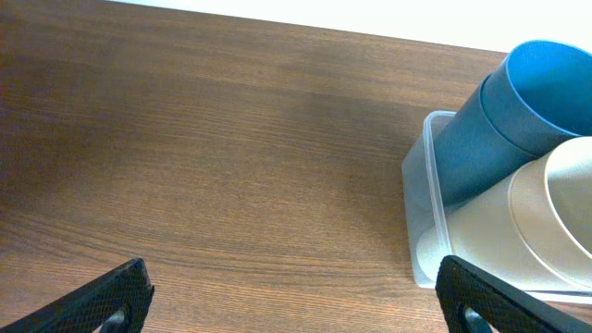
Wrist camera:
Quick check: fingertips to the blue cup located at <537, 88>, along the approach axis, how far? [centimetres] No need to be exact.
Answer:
19
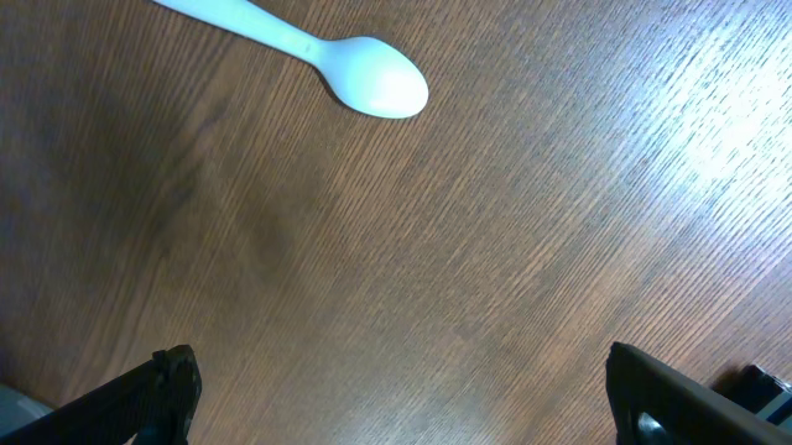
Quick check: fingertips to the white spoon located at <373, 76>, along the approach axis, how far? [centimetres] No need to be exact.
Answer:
13
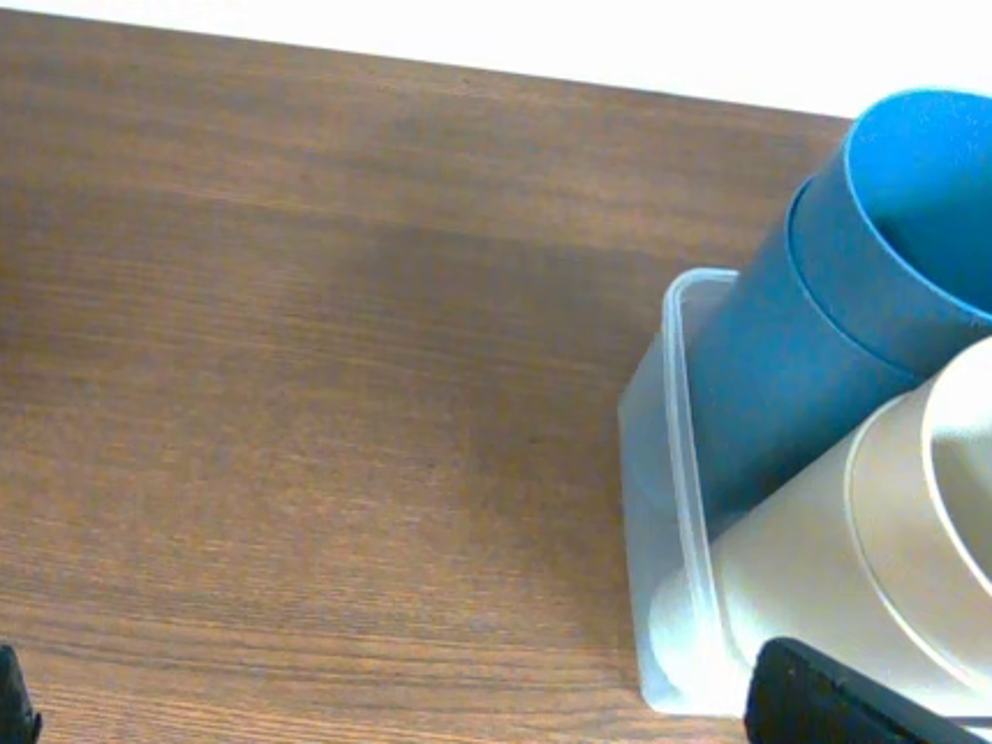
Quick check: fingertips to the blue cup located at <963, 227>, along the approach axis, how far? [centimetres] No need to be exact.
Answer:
20
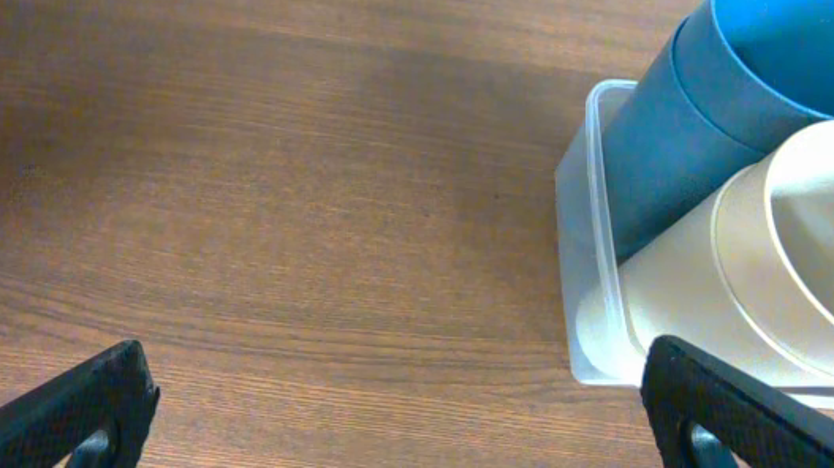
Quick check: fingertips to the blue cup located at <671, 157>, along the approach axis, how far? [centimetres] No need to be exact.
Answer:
17
